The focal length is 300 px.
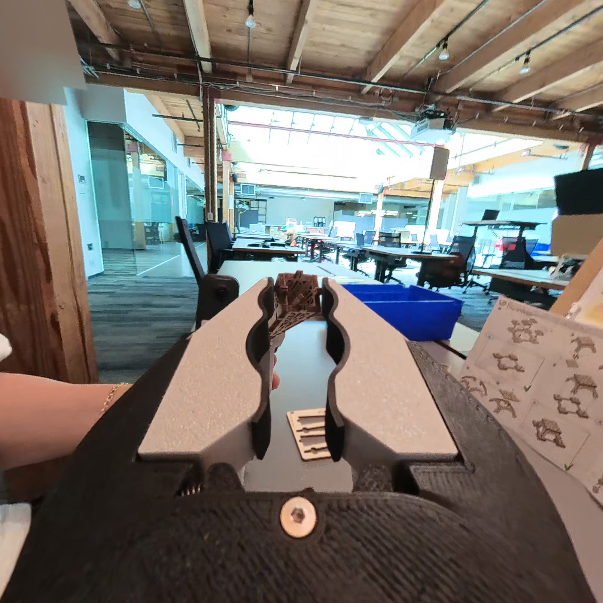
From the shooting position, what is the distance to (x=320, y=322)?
2.746 ft

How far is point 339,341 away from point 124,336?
2909 millimetres

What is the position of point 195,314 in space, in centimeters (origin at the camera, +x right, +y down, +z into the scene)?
(-114.8, 14.7, 323.4)

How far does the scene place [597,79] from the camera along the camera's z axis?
4.784m

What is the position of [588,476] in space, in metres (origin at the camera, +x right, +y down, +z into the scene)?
(0.305, 0.187, 0.320)

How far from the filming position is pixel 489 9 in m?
3.477

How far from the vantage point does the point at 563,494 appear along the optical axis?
1.017ft

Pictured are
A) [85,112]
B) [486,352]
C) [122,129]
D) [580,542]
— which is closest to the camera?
[580,542]

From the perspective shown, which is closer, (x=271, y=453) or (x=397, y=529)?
(x=397, y=529)

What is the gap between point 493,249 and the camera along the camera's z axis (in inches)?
192.94

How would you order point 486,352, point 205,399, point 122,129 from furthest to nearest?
point 122,129, point 486,352, point 205,399

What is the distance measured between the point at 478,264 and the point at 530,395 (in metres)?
5.321

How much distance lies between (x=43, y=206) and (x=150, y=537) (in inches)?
34.65

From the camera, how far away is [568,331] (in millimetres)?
387

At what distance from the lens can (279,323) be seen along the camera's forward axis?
0.500 feet

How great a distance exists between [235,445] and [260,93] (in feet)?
19.341

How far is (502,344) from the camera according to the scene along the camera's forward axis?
0.429m

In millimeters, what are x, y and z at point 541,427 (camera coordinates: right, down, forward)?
(297, 158, 374)

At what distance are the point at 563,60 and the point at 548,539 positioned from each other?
21.409ft

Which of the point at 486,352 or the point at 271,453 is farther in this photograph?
the point at 486,352

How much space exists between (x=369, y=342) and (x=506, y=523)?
50 millimetres

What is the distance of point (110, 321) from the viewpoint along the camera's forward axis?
2.867m

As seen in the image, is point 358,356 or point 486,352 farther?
point 486,352
